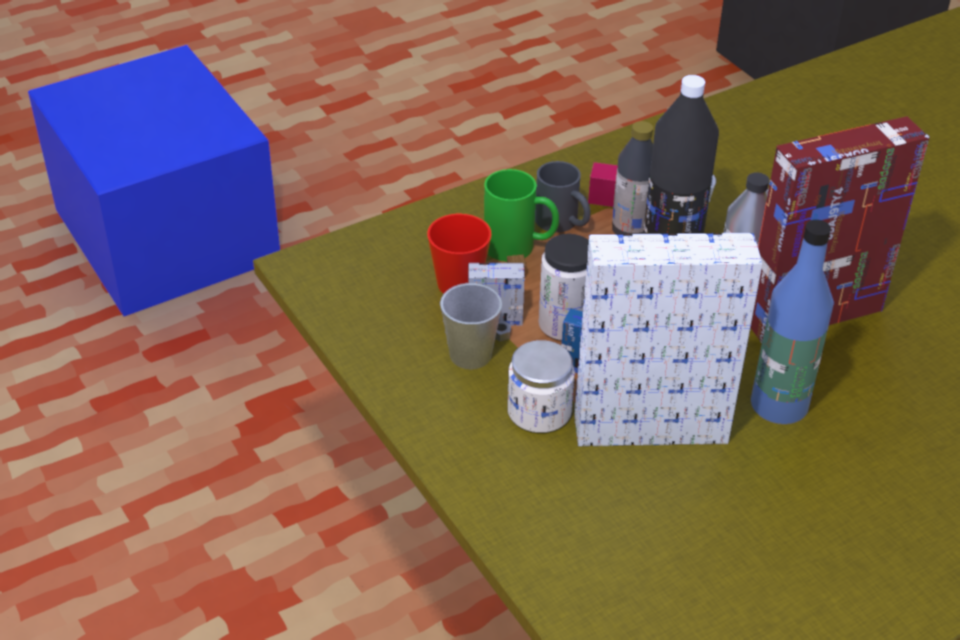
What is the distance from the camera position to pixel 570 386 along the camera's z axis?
6.020 ft

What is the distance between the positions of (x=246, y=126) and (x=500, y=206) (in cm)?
116.4

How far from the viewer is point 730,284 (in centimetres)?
167.2

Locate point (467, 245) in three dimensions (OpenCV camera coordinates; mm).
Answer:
(-18, -108, 2078)

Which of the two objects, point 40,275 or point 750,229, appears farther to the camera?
point 40,275

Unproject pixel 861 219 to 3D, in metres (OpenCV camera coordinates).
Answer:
(0.507, -0.134, 1.904)

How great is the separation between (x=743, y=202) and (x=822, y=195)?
143mm

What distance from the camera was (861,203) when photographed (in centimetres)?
188.3

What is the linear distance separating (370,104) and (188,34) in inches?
24.43

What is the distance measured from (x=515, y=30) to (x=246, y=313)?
1.334 m

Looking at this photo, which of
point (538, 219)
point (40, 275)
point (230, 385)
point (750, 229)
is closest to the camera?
point (750, 229)

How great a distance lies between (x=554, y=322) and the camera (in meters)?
1.974

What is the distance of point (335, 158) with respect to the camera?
355.2 cm

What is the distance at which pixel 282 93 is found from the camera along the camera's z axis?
3.761m

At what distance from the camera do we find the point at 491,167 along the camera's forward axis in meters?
3.532

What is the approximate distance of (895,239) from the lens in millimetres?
1957

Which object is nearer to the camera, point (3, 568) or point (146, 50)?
point (3, 568)
